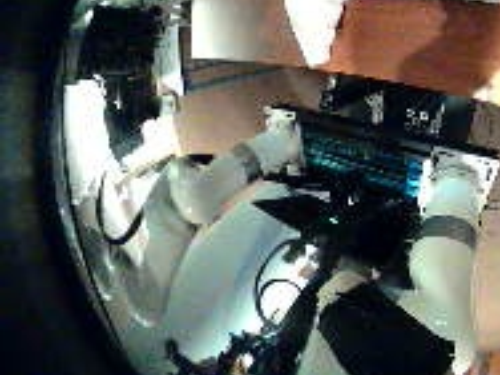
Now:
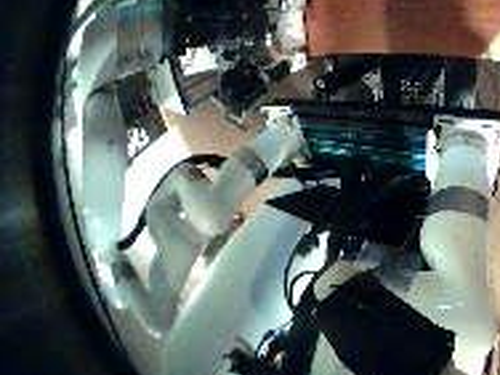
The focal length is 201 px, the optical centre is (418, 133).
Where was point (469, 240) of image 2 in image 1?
[459, 267]
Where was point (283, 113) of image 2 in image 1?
[286, 118]
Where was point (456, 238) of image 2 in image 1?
[446, 263]
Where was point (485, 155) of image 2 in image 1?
[477, 189]
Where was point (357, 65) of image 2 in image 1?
[362, 85]
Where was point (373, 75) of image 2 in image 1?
[376, 97]
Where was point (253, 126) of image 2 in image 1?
[251, 127]
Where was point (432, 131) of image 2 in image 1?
[429, 160]
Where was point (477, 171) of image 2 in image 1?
[469, 203]
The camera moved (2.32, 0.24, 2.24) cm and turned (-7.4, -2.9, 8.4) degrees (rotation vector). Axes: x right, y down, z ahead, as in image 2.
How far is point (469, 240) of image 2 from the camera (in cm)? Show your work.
In image 1: (459, 267)
Lens distortion: too large to triangulate
Depth ≈ 19.6 cm
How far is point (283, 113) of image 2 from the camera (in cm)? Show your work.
In image 1: (286, 118)
Lens distortion: too large to triangulate
Depth ≈ 44.4 cm
